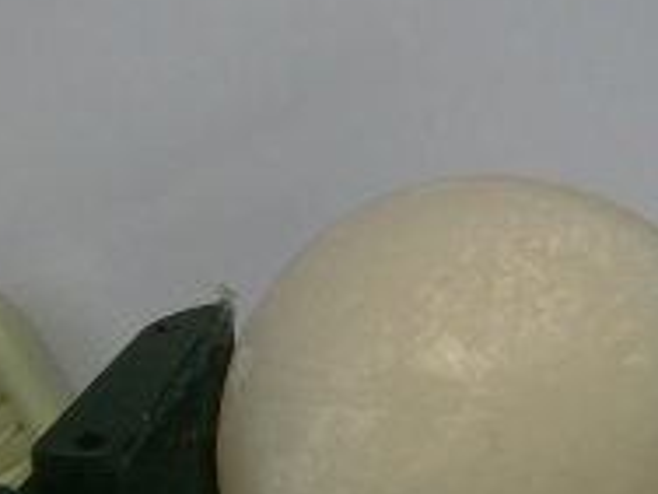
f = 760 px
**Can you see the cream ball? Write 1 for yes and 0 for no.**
1

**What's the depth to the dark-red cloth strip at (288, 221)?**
dark-red cloth strip not visible

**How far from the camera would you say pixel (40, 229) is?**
approx. 24 cm

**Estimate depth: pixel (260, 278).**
approx. 23 cm

